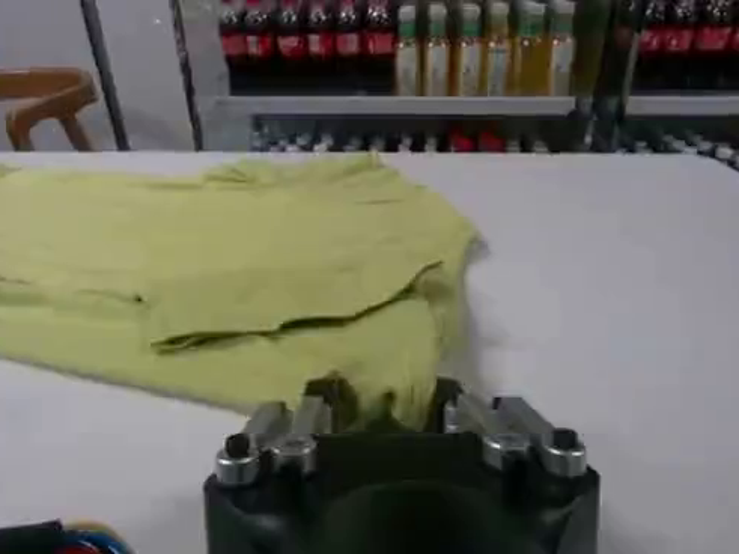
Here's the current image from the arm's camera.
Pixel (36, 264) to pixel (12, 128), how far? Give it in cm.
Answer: Around 115.8 centimetres, point to point.
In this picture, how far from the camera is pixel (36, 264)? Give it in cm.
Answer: I'd say 35.4 centimetres.
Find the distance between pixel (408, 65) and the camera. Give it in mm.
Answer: 1214 millimetres.
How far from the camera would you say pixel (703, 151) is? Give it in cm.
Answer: Roughly 127.0 centimetres from the viewpoint.
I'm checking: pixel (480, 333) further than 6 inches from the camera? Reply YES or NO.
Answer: YES
